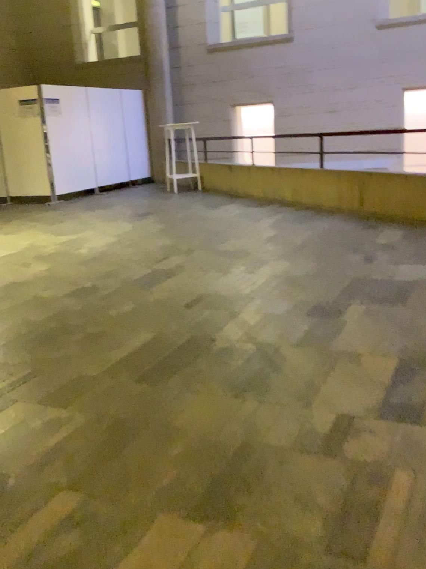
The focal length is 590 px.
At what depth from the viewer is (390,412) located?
2.21 metres

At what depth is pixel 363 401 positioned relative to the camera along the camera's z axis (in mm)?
2314

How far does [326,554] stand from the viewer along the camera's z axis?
59.5 inches

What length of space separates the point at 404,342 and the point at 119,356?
139 cm

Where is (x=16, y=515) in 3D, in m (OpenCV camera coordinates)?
(-0.58, 0.67, 1.75)

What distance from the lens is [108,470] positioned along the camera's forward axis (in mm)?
1943

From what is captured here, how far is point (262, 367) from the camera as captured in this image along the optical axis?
270cm

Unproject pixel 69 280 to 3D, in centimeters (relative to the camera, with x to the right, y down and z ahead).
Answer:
(-109, -3, 447)

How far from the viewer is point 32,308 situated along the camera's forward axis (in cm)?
384

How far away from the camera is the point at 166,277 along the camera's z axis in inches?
171

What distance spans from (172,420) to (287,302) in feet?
4.96

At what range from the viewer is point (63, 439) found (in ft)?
7.07

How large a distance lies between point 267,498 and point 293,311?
1769 mm

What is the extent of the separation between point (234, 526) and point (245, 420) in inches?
23.9

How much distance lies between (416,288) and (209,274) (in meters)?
1.43

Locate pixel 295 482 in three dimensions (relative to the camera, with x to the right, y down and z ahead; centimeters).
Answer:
(25, 60, 182)

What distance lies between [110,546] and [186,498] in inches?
10.8

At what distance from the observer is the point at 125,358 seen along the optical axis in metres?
2.90
